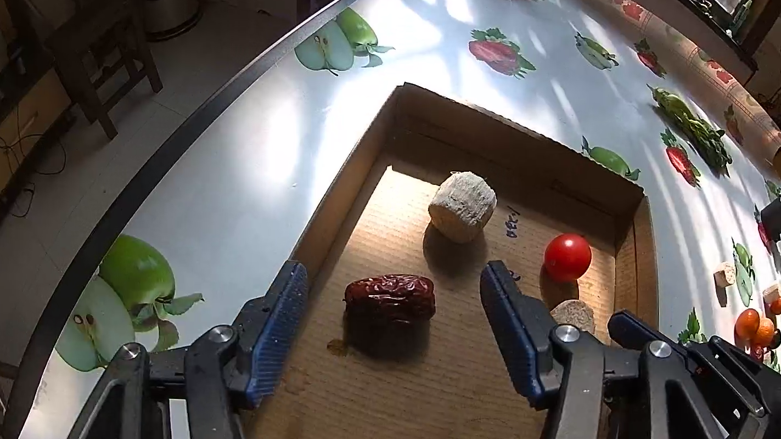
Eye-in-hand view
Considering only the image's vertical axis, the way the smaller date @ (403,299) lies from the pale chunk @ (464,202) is down.
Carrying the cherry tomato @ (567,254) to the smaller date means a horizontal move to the left in the frame.
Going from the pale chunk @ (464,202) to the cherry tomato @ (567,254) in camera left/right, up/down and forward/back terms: 0.064 meters right, 0.032 meters down and 0.001 meters back.
